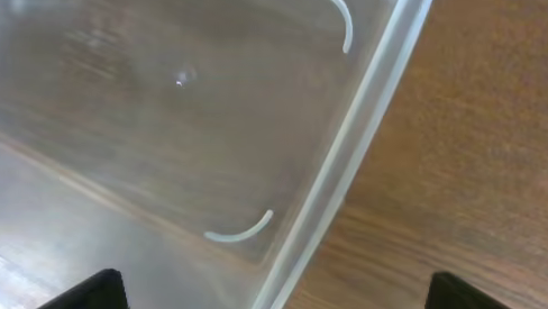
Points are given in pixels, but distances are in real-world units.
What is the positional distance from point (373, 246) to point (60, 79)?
21.2 cm

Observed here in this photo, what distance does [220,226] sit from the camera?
20.2 centimetres

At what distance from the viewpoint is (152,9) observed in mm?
220

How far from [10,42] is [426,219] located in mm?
276

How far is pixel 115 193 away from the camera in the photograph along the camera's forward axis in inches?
8.43

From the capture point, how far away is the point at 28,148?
8.94 inches

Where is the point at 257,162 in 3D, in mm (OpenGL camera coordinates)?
(-9, -4, -201)

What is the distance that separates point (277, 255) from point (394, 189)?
0.070m

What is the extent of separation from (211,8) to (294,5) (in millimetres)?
49

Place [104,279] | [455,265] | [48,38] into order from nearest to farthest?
[104,279] → [455,265] → [48,38]

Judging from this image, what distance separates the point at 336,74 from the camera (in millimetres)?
197

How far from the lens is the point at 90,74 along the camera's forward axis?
8.80 inches

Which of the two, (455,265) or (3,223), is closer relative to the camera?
(455,265)

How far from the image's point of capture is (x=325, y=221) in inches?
7.56

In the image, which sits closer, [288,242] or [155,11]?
[288,242]

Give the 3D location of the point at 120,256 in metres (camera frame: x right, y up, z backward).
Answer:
(-0.089, -0.059, -0.210)

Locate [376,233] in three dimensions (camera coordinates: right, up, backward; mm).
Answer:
(53, -40, -187)

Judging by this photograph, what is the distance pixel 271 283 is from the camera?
19.4cm

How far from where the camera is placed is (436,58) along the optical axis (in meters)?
0.189

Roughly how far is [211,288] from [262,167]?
0.072 m

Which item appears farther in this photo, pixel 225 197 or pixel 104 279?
pixel 225 197

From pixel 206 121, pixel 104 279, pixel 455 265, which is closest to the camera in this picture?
pixel 104 279

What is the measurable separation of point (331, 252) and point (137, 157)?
0.404 ft
